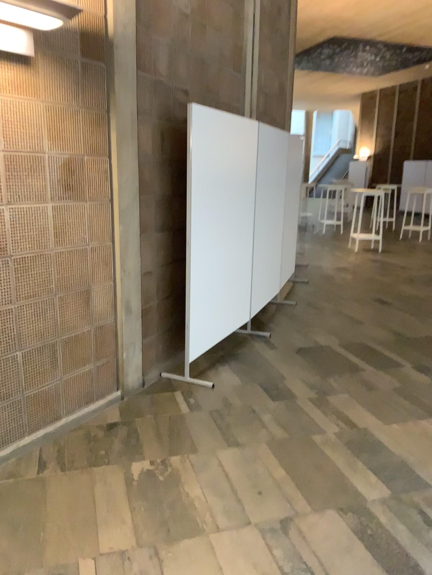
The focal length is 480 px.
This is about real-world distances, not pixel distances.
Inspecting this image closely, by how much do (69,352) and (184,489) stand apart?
1.04m

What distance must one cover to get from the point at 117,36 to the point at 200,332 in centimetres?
204

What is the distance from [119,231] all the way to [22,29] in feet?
3.84

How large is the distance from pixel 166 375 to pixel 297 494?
1.55m

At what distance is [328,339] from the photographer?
14.7ft

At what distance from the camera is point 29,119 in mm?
2369

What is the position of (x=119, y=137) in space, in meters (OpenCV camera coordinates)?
(-0.58, -0.89, 2.87)

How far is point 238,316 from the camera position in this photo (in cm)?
445

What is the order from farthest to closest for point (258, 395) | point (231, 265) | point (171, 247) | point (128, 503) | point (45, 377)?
1. point (231, 265)
2. point (171, 247)
3. point (258, 395)
4. point (45, 377)
5. point (128, 503)

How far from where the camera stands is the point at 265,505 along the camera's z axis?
2229 mm

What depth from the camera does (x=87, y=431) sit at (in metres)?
2.85

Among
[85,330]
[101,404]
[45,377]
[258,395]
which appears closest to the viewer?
[45,377]

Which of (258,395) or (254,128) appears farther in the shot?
(254,128)

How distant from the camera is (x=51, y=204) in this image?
2551 mm

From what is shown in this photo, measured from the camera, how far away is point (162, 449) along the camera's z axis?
8.75ft

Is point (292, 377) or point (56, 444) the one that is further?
point (292, 377)

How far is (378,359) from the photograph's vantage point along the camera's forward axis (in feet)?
13.2

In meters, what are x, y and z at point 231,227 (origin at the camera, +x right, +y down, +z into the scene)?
(0.12, -0.49, 3.99)

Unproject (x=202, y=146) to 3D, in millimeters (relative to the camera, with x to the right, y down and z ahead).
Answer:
(-97, -945, 3242)

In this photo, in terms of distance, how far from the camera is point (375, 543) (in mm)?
2012

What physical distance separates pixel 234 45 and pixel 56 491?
378 centimetres

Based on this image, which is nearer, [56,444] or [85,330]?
[56,444]

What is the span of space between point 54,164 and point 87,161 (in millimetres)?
238
